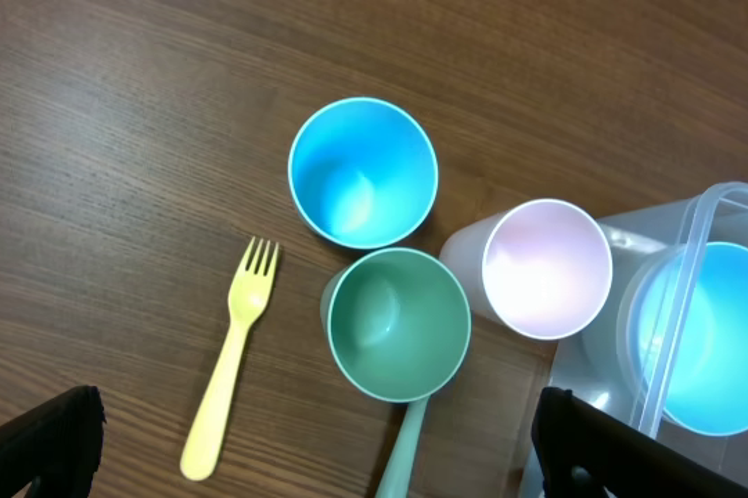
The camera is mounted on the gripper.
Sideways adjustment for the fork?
Relative to the jaws, the side-to-side position of the fork is 4.3 centimeters left.
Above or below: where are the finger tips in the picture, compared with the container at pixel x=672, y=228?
The finger tips appear below the container at pixel x=672, y=228 in the picture.
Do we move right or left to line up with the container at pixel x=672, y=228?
Aligning the TCP with the container at pixel x=672, y=228 requires a shift to the right.
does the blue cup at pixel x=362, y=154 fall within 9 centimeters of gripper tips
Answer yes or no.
No.
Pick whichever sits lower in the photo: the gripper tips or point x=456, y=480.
Point x=456, y=480 is lower in the photo.
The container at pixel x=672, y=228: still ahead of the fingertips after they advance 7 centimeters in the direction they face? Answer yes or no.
Yes.
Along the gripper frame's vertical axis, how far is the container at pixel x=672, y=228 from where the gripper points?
The TCP, moving up or down in the tool frame to center on the container at pixel x=672, y=228, needs to go 3.0 centimeters down.
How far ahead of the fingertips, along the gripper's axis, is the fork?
Looking down the gripper's axis, the fingertips are behind the fork by 18.7 centimeters.
